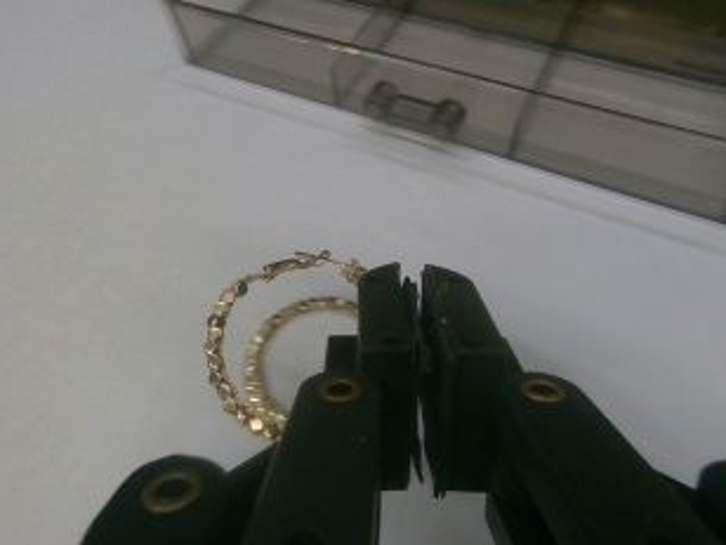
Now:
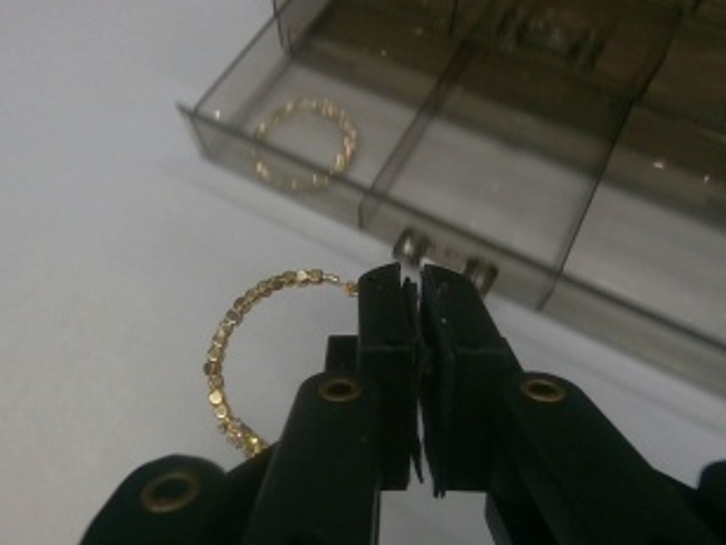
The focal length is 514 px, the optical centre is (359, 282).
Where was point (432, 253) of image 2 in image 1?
[401, 104]
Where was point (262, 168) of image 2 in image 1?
[242, 55]
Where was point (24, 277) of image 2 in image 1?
[15, 164]
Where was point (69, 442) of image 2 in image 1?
[50, 290]
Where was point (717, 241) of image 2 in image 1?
[689, 93]
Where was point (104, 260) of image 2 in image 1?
[92, 146]
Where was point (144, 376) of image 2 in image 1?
[126, 233]
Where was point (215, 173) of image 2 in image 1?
[199, 74]
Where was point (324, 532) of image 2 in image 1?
on the gripper
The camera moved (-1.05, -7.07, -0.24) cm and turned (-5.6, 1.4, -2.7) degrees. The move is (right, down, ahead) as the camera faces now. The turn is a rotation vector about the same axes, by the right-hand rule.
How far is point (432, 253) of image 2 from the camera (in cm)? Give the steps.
Same point in image 1: (401, 104)
Lens distortion: small
With the camera's turn undone = (401, 104) rotated by (5.6, -1.4, 2.7) degrees = (400, 48)
Parallax in y = 48 - 253 = -205 px
Pixels from centre = 48 - 282 = -234 px
Depth = (focal length × move down - pixels from centre × move ahead) / parallax = (514 × (-7.07) - (-234) × (-0.24)) / (-205) = (-3633.98 - 56.16) / (-205) = -3690.14 / (-205) = 18.0 cm
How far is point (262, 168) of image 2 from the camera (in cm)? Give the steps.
Same point in image 1: (242, 55)
Lens distortion: small
With the camera's turn undone = (242, 55) rotated by (5.6, -1.4, 2.7) degrees = (235, -16)
Parallax in y = -16 - 168 = -184 px
Pixels from centre = -16 - 282 = -298 px
Depth = (focal length × move down - pixels from centre × move ahead) / parallax = (514 × (-7.07) - (-298) × (-0.24)) / (-184) = (-3633.98 - 71.52) / (-184) = -3705.5 / (-184) = 20.1 cm
